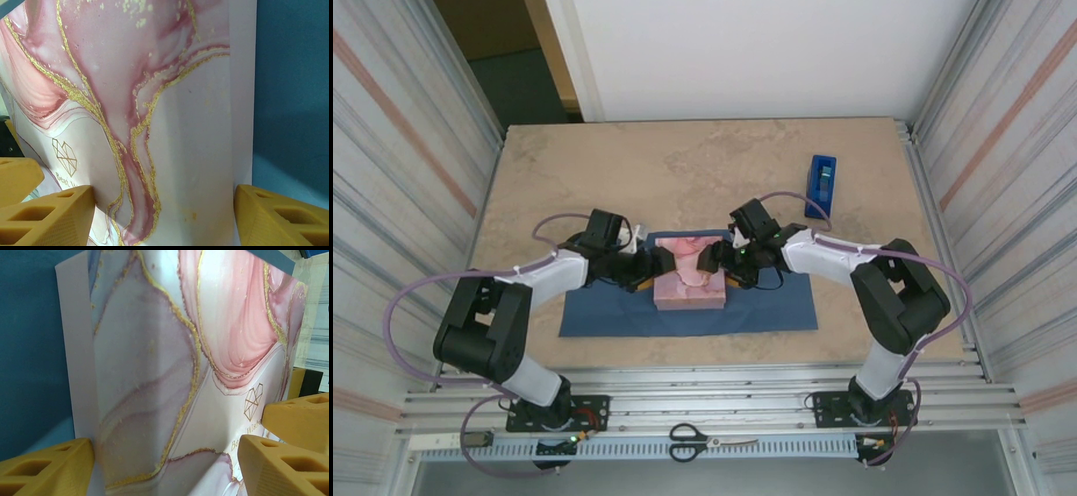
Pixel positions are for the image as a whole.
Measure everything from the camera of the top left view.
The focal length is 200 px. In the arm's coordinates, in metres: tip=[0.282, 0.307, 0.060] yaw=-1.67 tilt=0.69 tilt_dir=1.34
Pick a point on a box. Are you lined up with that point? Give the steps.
Box: pixel (170, 102)
Spot straight below the gripper: (164, 194)
Offset right in the image ≈ 0.020 m
Offset up in the image ≈ 0.053 m
Image right, in the arm's axes = (cos(yaw), sin(yaw)) = (cos(-1.67), sin(-1.67)) = (-0.099, -0.995)
Image up, in the arm's axes = (-sin(yaw), cos(yaw)) = (0.995, -0.099)
Move = offset right · image right + offset up · image up = 0.020 · (-0.099, -0.995) + 0.053 · (0.995, -0.099) = (0.051, -0.025) m
Target = tip + move = (0.282, 0.307) + (0.051, -0.025) = (0.333, 0.282) m
Distance to move = √(0.051² + (-0.025)²) = 0.057 m
Lined up (within 0.02 m)? 0.057 ≥ 0.02, so no
